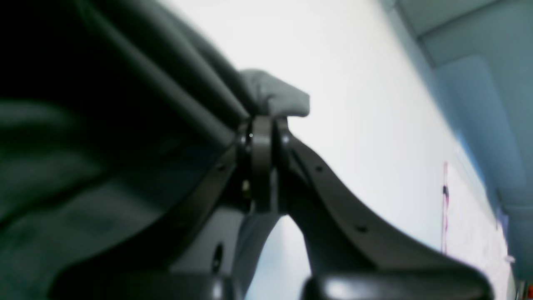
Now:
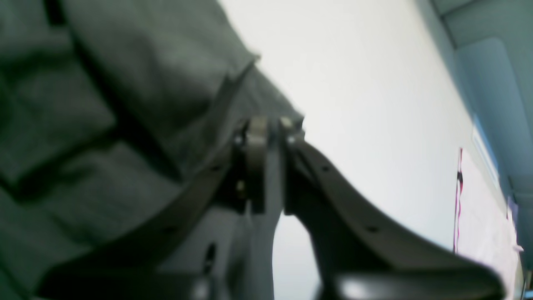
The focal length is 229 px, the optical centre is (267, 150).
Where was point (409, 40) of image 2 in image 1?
[387, 59]
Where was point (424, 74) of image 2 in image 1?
[403, 91]
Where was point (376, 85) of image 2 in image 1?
[353, 105]
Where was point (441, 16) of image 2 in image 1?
[418, 36]
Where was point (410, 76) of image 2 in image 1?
[389, 95]
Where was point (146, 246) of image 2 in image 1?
on the gripper
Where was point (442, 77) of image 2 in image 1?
[422, 93]
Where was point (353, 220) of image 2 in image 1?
on the gripper
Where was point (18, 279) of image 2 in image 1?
out of view
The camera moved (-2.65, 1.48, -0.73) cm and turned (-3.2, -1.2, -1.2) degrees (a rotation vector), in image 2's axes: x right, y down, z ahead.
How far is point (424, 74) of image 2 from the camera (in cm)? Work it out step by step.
Match in image 1: (403, 91)
Lens distortion: small
With the camera's turn undone = (403, 91) rotated by (3.2, 1.2, 1.2) degrees = (413, 79)
Parallax in x = 413 - 424 = -11 px
Pixels from centre = 413 - 267 = 146 px
Depth = (focal length * move right - pixels from centre * move ahead) / parallax = (229 * (-2.65) - 146 * (-0.73)) / (-11) = (-606.85 - (-106.58)) / (-11) = -500.27 / (-11) = 45.5 cm
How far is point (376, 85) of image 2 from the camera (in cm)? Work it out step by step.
Match in image 1: (353, 105)
Lens distortion: small
With the camera's turn undone = (353, 105) rotated by (3.2, 1.2, 1.2) degrees = (361, 93)
Parallax in x = 361 - 376 = -15 px
Pixels from centre = 361 - 267 = 94 px
Depth = (focal length * move right - pixels from centre * move ahead) / parallax = (229 * (-2.65) - 94 * (-0.73)) / (-15) = (-606.85 - (-68.62)) / (-15) = -538.23 / (-15) = 35.9 cm
